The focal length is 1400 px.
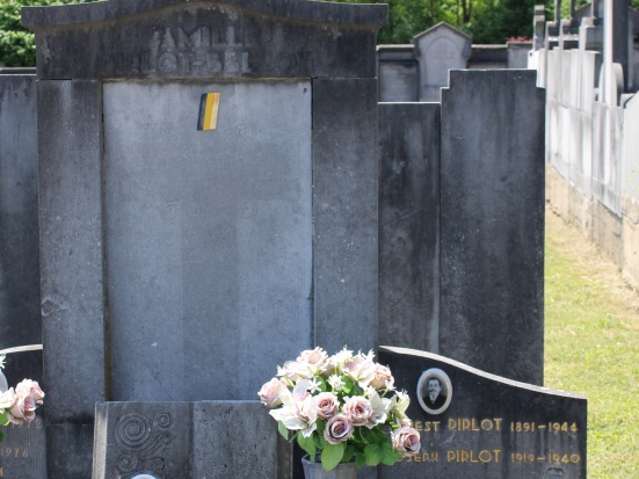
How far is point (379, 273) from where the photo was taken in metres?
8.72

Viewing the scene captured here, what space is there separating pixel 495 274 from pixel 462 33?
78.5 feet

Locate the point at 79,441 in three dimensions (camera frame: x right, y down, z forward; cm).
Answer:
(-118, 99, 679)

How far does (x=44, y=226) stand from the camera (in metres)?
6.71

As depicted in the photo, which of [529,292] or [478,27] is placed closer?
[529,292]

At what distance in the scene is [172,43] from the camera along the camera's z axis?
6.61m

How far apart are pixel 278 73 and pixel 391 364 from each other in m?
1.51

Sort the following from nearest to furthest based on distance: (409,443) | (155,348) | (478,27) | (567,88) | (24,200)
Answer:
(409,443) < (155,348) < (24,200) < (567,88) < (478,27)

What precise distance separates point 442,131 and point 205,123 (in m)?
2.19

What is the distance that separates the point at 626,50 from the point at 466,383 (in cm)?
1604

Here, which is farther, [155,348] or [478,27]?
[478,27]

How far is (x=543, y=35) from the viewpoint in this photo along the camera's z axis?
31746mm

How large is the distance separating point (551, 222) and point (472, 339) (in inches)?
572

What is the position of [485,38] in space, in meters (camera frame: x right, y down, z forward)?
(5.32, -6.43, 45.31)

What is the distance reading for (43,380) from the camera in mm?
6873

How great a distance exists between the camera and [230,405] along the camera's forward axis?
6.23m

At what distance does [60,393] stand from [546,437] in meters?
2.37

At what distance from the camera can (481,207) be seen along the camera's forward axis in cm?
852

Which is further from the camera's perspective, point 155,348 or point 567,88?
point 567,88

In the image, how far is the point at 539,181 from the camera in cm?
842

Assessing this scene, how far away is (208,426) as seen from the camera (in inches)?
245

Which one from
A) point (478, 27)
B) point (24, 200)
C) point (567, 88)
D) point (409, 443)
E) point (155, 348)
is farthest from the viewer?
point (478, 27)

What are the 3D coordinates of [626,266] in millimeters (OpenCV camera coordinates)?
(3701, 324, 16953)
